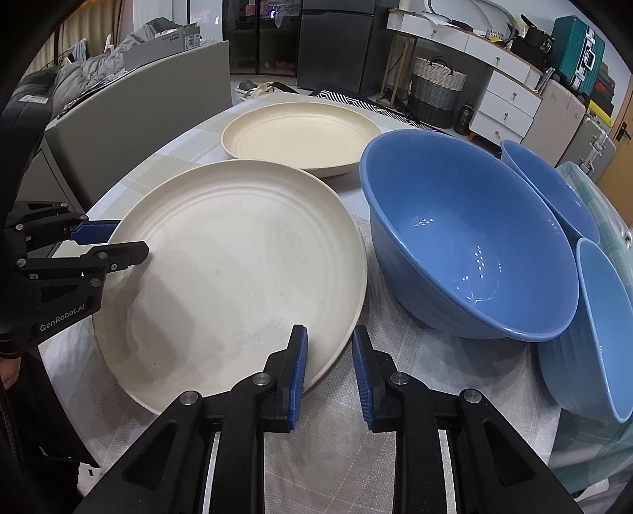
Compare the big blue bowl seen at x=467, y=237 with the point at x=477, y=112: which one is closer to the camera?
The big blue bowl seen at x=467, y=237

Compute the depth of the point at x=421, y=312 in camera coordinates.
Roughly 12.3 centimeters

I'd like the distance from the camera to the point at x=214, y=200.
Roughly 18.0 centimeters

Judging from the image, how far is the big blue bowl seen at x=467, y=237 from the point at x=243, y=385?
Roughly 19.6 centimeters

